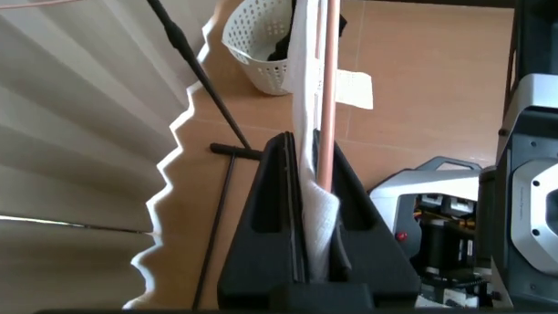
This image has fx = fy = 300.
The nearer to the camera, of pixel x=140, y=100 and pixel x=454, y=107, is pixel x=140, y=100.
The scene depth at pixel x=414, y=216 is 3.3 feet.
Pixel x=260, y=66 appears at a camera distance of 3.8 feet.
The camera sees pixel x=463, y=119 at a depth of 4.1 feet.
Pixel x=399, y=98 and pixel x=260, y=66 are 2.1 feet apart.
Pixel x=208, y=261 appears at a camera distance of 4.0 feet.
